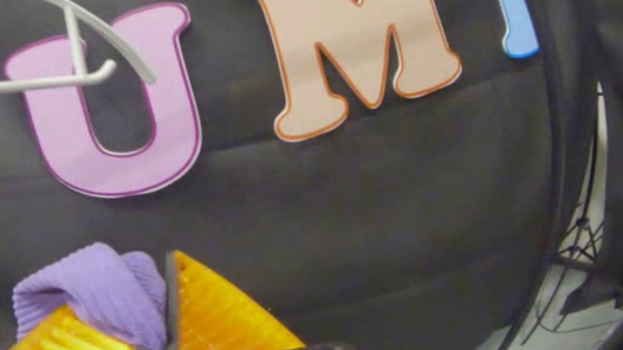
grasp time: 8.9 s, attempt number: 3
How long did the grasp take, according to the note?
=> 8.9 seconds
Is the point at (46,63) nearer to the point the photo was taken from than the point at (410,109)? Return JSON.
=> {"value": true}
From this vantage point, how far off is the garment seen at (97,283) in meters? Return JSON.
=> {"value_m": 0.096}
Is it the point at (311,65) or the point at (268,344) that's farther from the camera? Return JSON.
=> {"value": "point at (311,65)"}
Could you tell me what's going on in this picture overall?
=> Colourful letters, including a U and an M, sit on a dark surface, with a white plastic hanger-like piece at the upper left. At the bottom, a bunched purple ribbed cloth sits by the gripper's shiny yellow-orange fingers.
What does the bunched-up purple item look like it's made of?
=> It seems to be made of soft, ribbed fabric.
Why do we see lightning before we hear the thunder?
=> Light travels much faster through air than sound does.
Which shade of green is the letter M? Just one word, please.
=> Tan
